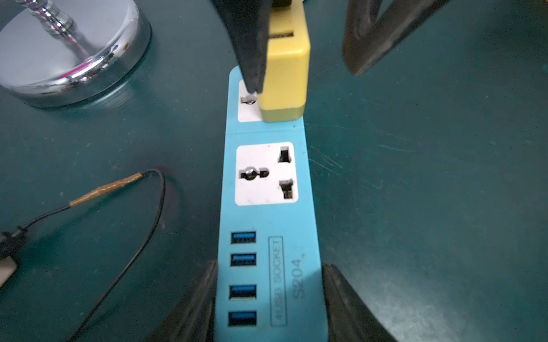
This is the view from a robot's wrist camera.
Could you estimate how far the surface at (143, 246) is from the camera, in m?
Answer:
0.121 metres.
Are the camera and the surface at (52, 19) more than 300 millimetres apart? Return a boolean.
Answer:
False
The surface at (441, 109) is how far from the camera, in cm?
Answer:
14.2 centimetres.
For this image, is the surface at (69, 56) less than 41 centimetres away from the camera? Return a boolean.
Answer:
True
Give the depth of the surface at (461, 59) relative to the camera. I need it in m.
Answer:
0.159 metres.
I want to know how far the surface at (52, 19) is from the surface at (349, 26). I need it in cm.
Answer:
26.7 centimetres.
